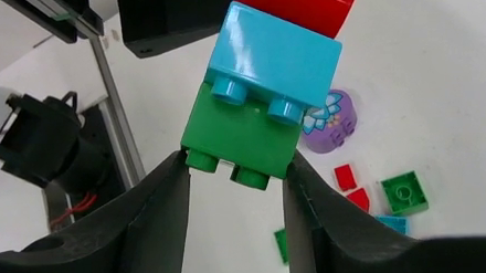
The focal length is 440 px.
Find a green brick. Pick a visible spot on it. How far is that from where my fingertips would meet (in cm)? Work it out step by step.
Where the fingertips would meet: pixel (237, 159), depth ≈ 14.9 cm
Green brick: pixel (240, 135), depth ≈ 12.4 cm
Forward = object depth − fingertip depth = 12.4 − 14.9 = -2.5 cm
Right of the fingertips ≈ 0.2 cm
Down from the fingertips ≈ -1.0 cm
Straight-line distance = √(forward² + right² + down²) = √((-2.5)² + 0.2² + (-1.0)²) = 2.7 cm
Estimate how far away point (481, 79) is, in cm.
43.0
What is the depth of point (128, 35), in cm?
18.8
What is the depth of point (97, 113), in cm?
59.3
